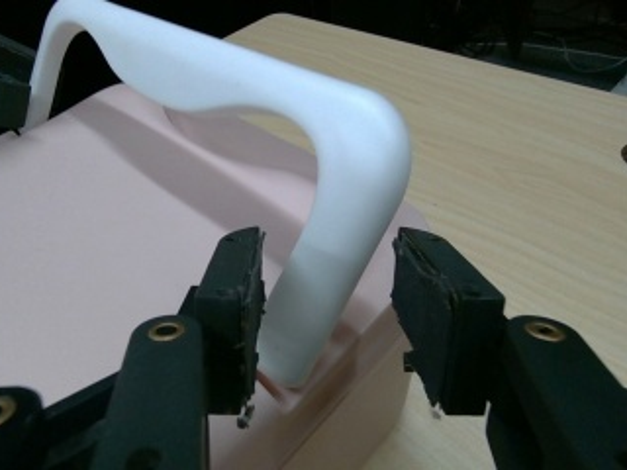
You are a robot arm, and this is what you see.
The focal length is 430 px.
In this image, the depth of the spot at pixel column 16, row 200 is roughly 0.174 meters.
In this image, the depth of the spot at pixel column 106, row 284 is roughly 0.142 meters.
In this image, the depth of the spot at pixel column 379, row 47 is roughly 0.553 meters.
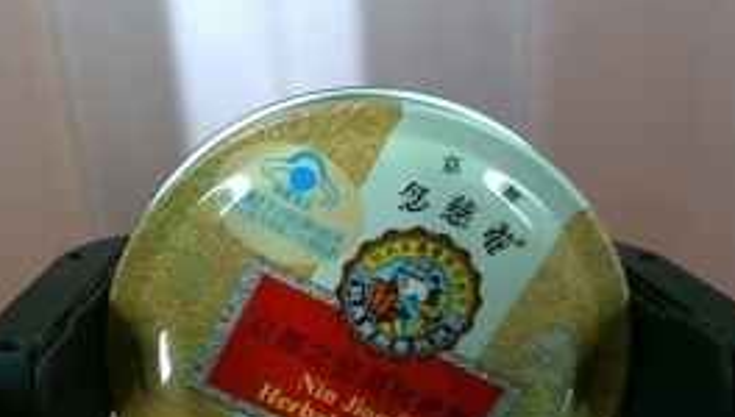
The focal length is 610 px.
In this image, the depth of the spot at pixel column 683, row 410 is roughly 0.071 meters.
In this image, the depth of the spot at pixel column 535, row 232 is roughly 0.068 meters.
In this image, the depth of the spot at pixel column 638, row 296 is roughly 0.078 meters.
